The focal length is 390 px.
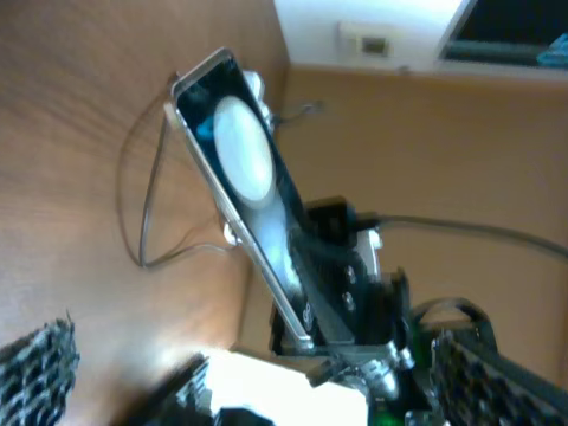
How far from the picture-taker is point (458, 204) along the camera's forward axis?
37.91 inches

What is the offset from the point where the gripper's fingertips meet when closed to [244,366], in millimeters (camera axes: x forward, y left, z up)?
(923, 101, -375)

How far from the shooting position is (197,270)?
24.54 inches

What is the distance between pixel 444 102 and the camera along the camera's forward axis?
0.999 meters

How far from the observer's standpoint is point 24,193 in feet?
0.840

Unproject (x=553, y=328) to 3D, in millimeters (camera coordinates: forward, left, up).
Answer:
(914, -620, -267)

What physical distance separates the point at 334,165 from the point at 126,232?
71.4cm

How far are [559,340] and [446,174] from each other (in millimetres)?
456

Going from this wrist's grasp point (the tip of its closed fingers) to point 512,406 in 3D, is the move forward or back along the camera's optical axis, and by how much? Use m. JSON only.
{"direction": "back", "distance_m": 0.022}

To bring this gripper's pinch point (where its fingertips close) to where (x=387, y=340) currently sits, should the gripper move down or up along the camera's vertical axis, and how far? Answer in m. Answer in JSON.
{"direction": "down", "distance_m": 0.047}

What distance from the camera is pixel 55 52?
0.263m

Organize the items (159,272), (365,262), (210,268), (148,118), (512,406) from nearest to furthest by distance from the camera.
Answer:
1. (512,406)
2. (365,262)
3. (148,118)
4. (159,272)
5. (210,268)

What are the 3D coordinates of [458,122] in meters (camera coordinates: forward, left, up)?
(0.986, -0.436, 0.227)

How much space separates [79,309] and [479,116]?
3.234ft

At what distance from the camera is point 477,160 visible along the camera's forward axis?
38.06 inches

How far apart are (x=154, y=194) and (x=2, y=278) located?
7.99 inches

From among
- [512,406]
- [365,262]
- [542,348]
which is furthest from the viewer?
[542,348]

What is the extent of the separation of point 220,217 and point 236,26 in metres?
0.319

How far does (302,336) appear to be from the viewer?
0.260 metres

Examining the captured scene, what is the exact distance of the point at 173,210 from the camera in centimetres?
49.4

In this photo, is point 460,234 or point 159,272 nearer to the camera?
point 159,272

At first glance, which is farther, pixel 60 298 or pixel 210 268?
pixel 210 268

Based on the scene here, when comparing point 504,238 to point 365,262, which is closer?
point 365,262

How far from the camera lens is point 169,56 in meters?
0.419

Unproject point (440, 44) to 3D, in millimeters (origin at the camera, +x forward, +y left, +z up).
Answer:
(862, -344, 372)

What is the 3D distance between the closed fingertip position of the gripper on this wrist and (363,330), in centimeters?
17.2

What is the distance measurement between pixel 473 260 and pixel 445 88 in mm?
441
